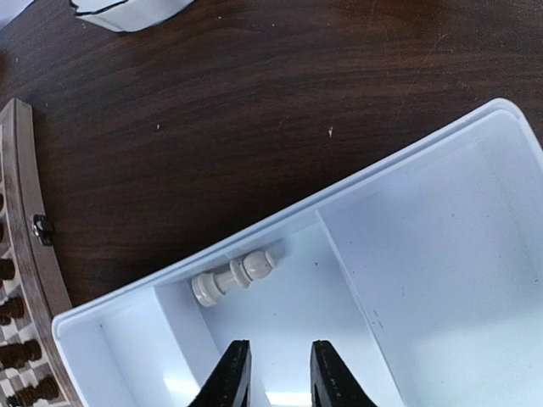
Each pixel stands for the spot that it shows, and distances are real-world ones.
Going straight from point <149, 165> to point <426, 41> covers 19.4 centimeters.
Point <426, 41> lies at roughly 14.8 centimeters from the camera.
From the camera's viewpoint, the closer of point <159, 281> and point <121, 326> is point <159, 281>.
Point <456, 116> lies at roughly 13.9 centimeters from the camera.
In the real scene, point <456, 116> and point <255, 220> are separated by 13.0 centimeters, point to point.
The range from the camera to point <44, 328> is 14.0 centimeters.
